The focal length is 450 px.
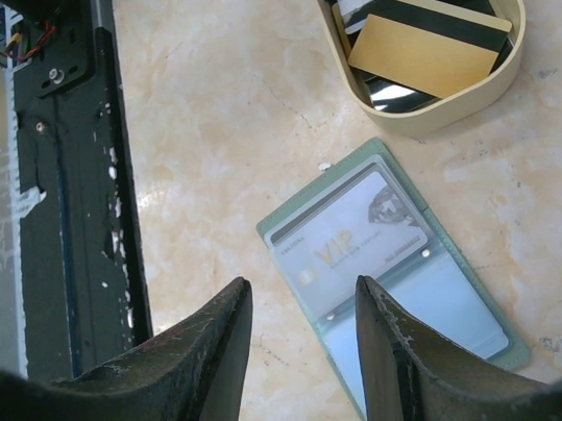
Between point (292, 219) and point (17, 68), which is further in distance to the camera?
point (17, 68)

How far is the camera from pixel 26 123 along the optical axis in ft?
1.480

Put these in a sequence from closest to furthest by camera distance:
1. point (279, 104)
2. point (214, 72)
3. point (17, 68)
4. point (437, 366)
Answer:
point (437, 366) < point (279, 104) < point (214, 72) < point (17, 68)

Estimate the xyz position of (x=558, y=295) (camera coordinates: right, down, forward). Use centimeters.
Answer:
(15.0, 4.6, 23.1)

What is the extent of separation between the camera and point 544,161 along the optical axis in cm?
24.6

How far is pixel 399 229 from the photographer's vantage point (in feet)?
0.867

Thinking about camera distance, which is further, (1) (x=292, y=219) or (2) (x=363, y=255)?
(1) (x=292, y=219)

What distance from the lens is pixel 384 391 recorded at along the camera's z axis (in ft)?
0.288

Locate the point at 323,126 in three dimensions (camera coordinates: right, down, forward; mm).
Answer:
(30, -58, 314)

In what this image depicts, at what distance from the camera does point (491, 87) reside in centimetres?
23.5

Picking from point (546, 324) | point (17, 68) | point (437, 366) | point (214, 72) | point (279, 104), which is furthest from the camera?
point (17, 68)

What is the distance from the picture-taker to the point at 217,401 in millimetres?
90

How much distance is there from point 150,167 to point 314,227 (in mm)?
165

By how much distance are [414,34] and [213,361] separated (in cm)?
25.0

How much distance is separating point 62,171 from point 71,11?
0.153m

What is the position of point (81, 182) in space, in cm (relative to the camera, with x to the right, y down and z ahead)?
(-17.4, -2.4, 41.0)

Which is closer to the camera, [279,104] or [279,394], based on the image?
[279,394]

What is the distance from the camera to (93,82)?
425 millimetres

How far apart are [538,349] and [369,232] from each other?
0.113 m

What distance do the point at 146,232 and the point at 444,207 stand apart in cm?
23.2

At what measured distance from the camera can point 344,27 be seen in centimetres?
30.0

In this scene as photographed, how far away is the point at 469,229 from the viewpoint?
258mm

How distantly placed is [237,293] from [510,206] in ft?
0.631
